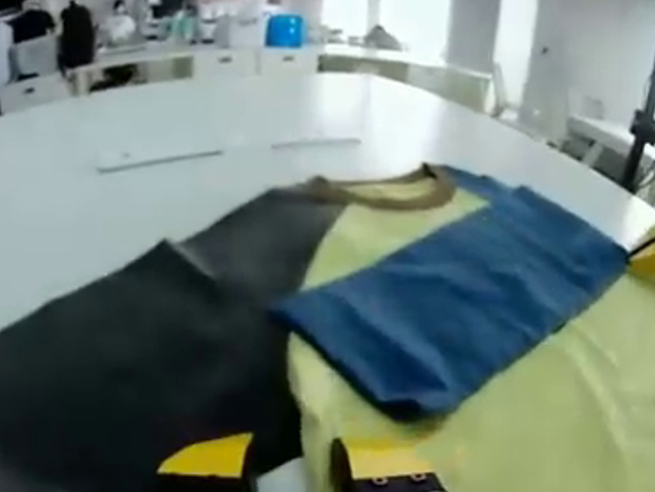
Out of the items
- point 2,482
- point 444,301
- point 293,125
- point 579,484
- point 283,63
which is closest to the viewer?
point 2,482

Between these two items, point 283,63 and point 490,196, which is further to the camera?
point 283,63

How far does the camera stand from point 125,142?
397 millimetres

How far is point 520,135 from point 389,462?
0.719 metres

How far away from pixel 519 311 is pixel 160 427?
18.9 cm

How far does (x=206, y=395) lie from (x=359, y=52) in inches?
117.34

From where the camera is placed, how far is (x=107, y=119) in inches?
19.97

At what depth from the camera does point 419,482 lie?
7.8 cm

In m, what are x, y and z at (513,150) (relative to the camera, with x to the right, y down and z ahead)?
(0.292, -0.154, 0.528)

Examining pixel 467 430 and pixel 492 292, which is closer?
pixel 467 430

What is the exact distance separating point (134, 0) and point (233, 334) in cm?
604.0

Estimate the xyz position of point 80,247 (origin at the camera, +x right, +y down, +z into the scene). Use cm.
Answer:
(-16.0, -0.2, 21.0)

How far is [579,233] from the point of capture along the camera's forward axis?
287 mm

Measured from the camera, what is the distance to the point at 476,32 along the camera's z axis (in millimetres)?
3358

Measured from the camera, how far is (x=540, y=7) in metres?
3.346

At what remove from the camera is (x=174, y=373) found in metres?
0.138

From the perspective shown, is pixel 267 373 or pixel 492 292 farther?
pixel 492 292

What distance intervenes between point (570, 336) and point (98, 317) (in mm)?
258

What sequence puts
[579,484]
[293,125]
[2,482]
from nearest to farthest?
[2,482] → [579,484] → [293,125]

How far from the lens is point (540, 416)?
137 mm

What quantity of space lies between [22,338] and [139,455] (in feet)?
0.316

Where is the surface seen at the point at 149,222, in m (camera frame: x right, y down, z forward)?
(-0.122, -0.018, 0.242)

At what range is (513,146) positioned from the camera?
0.549m
